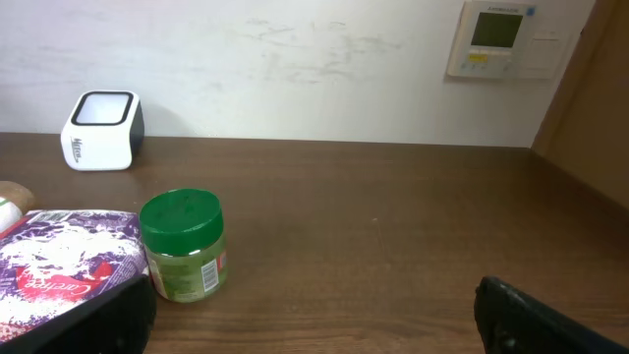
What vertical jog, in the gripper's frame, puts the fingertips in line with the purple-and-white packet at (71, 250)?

The gripper should go 8.6 centimeters down.

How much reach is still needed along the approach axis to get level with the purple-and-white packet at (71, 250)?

12.9 centimeters more.

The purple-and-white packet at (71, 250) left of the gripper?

yep

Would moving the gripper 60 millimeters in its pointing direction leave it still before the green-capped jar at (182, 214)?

yep

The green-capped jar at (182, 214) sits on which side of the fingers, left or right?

Left, no doubt.

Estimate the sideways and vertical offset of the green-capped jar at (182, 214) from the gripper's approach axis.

Move 10.9 centimeters left and 6.9 centimeters down.

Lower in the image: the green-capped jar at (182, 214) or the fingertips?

In the image, the fingertips appear lower than the green-capped jar at (182, 214).

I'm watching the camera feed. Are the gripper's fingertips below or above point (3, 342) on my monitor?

The gripper's fingertips appear above point (3, 342) in the frame.

